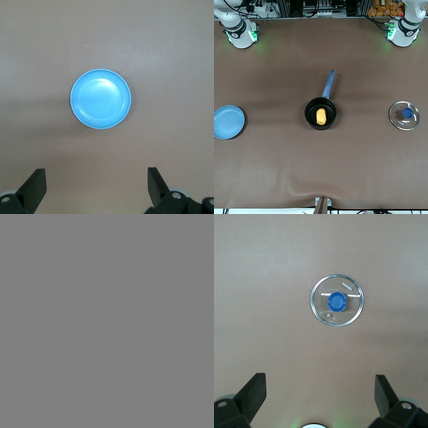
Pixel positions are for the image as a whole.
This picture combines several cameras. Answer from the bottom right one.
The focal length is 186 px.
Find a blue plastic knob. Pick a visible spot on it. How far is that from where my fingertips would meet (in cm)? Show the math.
Where the fingertips would meet: pixel (320, 385), depth ~ 16.4 cm
Blue plastic knob: pixel (337, 301), depth ~ 55.6 cm
Ahead = object depth - fingertip depth = 55.6 - 16.4 = 39.2 cm
Right of the fingertips ~ 2.5 cm
Down from the fingertips ~ -10.3 cm
Distance = sqrt(ahead**2 + right**2 + down**2) = sqrt(39.2**2 + 2.5**2 + (-10.3)**2) = 40.6 cm
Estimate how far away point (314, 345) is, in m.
0.649
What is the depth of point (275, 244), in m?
0.595
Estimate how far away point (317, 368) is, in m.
0.663
